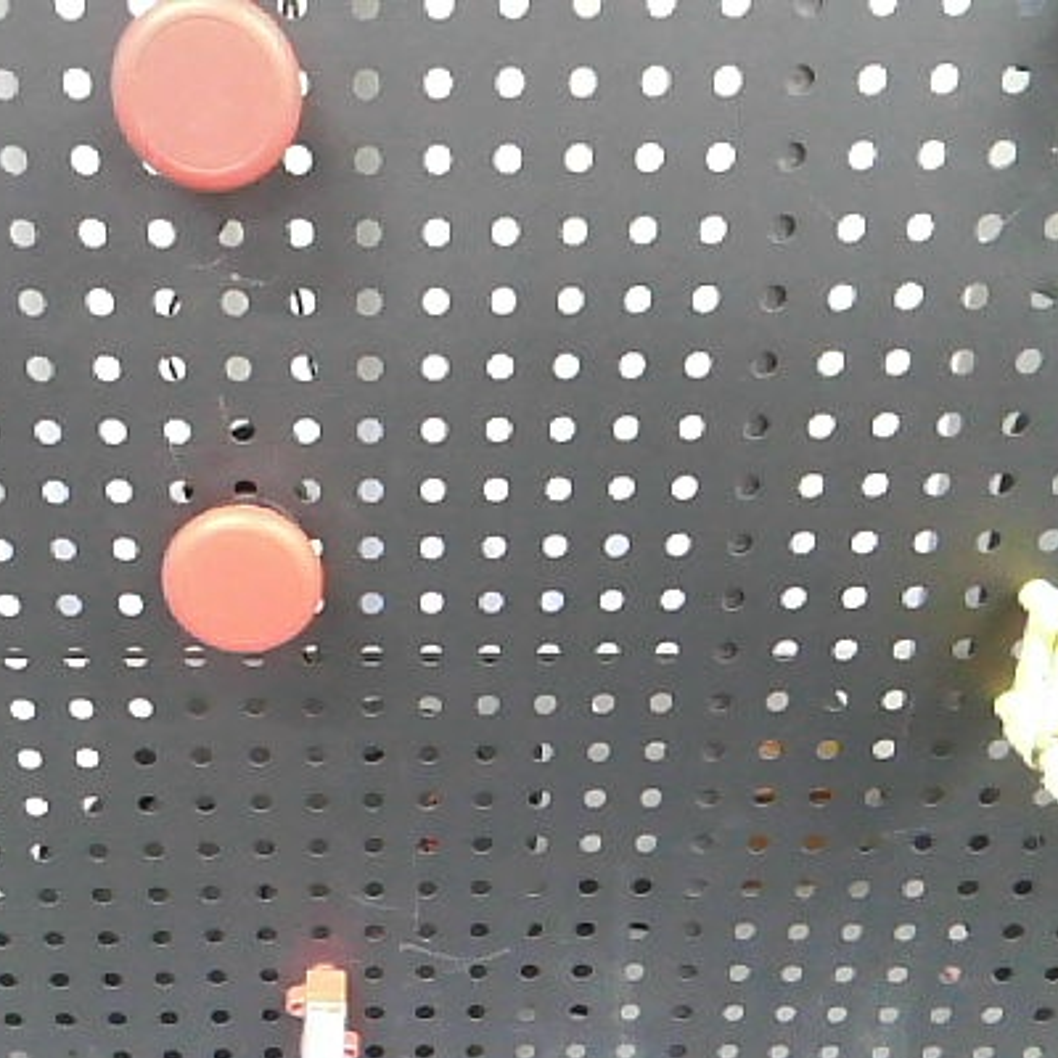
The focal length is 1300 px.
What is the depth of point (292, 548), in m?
0.31
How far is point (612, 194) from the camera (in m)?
0.30
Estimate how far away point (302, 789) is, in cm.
36.7
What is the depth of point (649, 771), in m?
0.36
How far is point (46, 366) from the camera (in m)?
0.31
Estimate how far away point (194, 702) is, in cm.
35.2
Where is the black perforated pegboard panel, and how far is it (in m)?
(215, 633), 0.319 m
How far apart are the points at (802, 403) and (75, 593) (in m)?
0.19
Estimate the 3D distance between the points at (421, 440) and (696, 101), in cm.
9.8
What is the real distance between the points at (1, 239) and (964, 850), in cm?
31.0
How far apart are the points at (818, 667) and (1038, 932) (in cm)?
11.9
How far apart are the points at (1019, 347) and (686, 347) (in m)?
0.08
